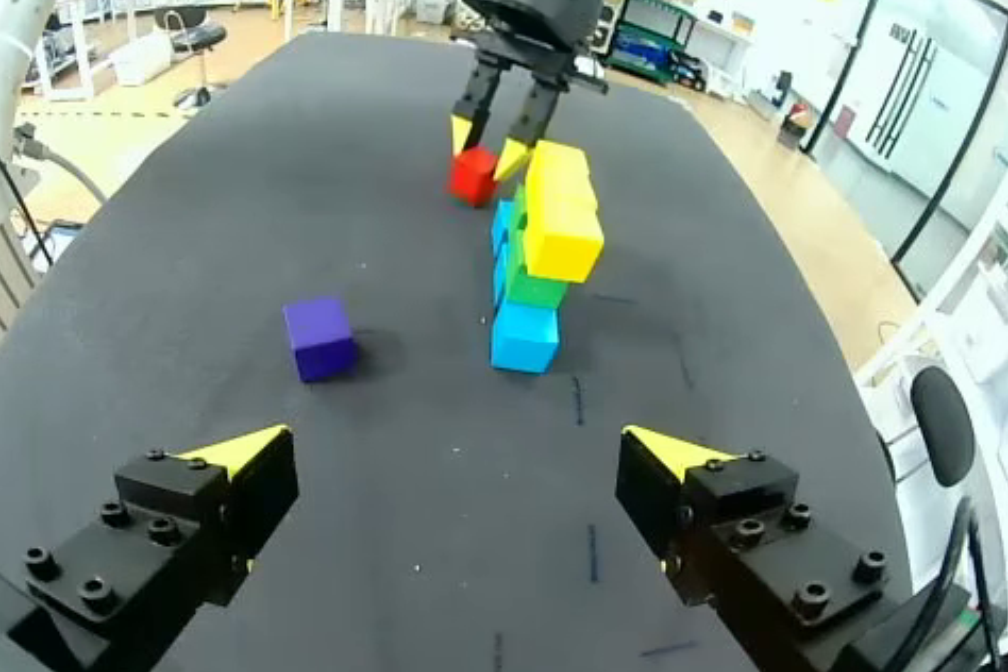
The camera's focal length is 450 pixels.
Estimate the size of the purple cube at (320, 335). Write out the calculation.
True size ≈ 4.1 cm
Edge pixels: (312, 300), (331, 377)
Size in pixels = √((331 − 312)² + (377 − 300)²) = 79 px
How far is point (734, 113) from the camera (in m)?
3.516
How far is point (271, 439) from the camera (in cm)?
9.0
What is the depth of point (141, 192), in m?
0.300
